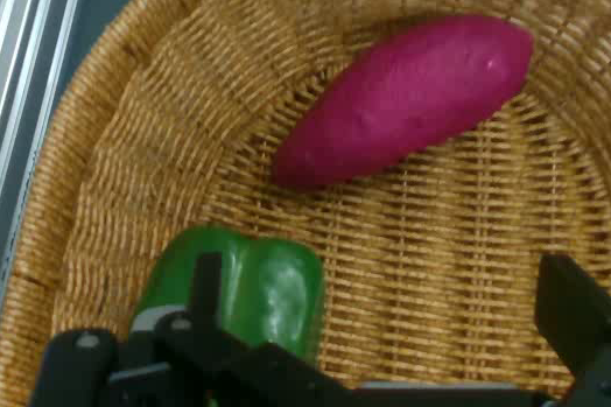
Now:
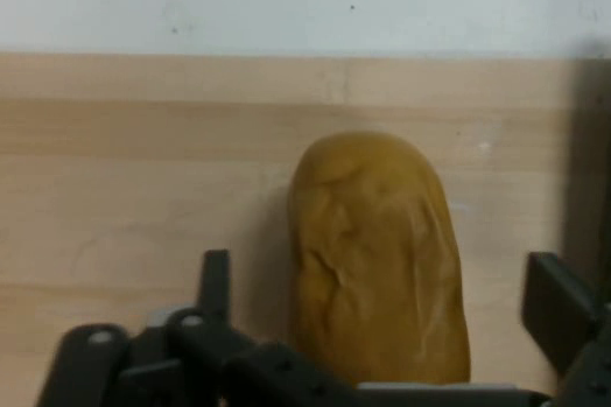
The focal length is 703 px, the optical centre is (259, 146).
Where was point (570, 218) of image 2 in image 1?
out of view
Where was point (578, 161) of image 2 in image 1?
out of view
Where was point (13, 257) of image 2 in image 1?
out of view
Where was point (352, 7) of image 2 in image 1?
out of view
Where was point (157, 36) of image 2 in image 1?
out of view
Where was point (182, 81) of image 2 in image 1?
out of view
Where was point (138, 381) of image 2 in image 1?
on the gripper
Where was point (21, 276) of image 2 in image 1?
out of view
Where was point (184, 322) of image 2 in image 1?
on the gripper
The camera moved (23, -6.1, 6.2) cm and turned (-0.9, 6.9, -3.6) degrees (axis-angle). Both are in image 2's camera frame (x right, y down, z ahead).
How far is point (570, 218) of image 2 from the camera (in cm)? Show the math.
Match in image 1: out of view, so can't triangulate
Depth ≈ 25.5 cm
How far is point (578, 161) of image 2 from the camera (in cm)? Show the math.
Match in image 1: out of view, so can't triangulate
Depth ≈ 25.9 cm
